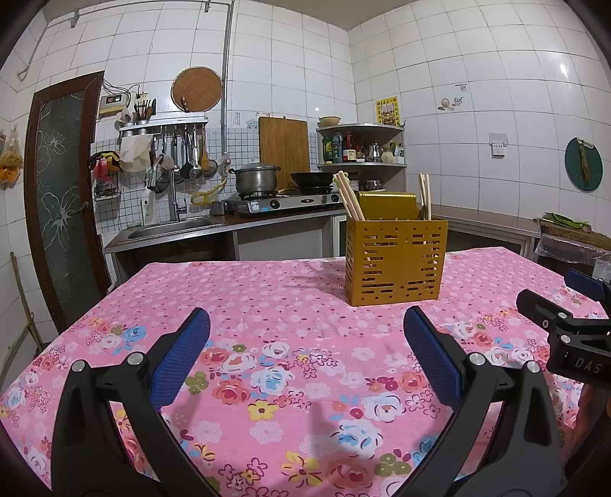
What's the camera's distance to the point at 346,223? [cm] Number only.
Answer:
37.2
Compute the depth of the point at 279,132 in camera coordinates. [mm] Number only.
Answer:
1661
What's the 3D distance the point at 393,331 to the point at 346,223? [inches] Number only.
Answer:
7.1
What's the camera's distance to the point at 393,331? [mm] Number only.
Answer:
270
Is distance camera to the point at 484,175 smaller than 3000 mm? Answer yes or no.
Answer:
yes
